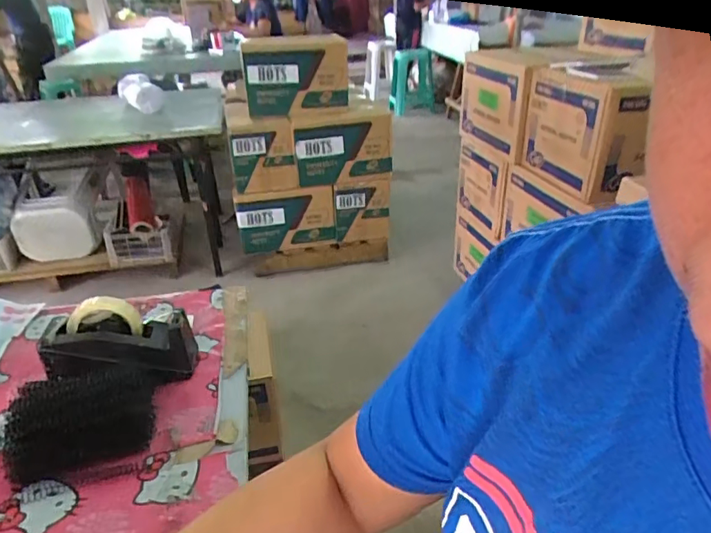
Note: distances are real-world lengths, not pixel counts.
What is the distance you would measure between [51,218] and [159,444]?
1.78 meters

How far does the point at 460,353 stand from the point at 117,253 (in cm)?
216.9

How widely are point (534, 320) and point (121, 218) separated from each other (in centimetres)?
220.0

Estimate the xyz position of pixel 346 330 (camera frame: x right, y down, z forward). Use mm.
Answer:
(-34, 253, 2044)

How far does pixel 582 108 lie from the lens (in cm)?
124.4

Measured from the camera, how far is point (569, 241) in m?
0.26

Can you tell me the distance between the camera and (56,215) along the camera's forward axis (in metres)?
2.10

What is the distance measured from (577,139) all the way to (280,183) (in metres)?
1.20

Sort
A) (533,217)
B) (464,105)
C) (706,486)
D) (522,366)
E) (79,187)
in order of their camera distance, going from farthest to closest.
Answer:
(79,187) → (464,105) → (533,217) → (522,366) → (706,486)

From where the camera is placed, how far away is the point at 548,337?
24.7 centimetres

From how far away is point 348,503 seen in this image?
0.40 metres

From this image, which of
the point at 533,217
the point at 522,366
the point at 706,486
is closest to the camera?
the point at 706,486

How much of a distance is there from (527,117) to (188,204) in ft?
6.38

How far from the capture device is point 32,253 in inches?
85.17

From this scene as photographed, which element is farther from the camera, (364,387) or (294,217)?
(294,217)

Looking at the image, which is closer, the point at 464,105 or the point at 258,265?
the point at 464,105

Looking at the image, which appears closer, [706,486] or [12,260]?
[706,486]

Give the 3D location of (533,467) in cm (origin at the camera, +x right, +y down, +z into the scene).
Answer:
(8.5, 9.6, 24.7)

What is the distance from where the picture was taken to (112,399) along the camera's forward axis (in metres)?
0.70

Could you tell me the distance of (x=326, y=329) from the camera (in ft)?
6.62

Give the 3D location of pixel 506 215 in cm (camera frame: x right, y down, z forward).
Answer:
(50.6, -17.0, 173.1)

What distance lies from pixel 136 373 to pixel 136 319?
0.253ft

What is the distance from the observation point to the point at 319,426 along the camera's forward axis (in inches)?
66.44
